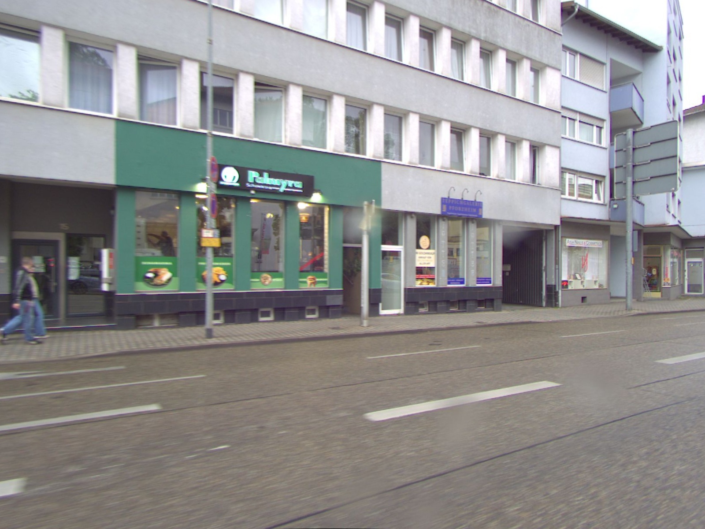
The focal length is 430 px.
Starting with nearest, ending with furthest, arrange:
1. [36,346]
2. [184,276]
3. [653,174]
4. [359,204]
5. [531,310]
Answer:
[36,346] → [184,276] → [359,204] → [531,310] → [653,174]

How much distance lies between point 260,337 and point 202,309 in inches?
107

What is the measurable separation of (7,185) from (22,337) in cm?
449

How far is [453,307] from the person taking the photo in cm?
1702

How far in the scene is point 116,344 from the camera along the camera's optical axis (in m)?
8.76

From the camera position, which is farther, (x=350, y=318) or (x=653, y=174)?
(x=653, y=174)

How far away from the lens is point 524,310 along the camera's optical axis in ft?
58.8

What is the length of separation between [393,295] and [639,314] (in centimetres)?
1000

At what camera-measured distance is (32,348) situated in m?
8.35

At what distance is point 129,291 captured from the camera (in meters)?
10.8

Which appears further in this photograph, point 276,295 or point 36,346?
point 276,295

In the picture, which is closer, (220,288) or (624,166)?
(220,288)

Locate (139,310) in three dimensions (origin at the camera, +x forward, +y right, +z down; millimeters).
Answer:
(11115, -5574, 1147)

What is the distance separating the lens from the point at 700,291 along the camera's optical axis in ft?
102

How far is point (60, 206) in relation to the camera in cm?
1152

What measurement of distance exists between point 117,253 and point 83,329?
1.91 m

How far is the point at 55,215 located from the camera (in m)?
11.5

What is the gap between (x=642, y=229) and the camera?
26.7m

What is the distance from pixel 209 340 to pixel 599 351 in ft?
26.0

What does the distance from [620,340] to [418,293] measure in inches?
278

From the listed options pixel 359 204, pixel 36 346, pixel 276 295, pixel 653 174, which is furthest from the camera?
pixel 653 174

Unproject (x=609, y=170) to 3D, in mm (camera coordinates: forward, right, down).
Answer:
(23867, 13724, -4842)

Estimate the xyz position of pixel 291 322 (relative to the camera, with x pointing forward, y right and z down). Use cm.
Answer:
(1245, -178, 160)
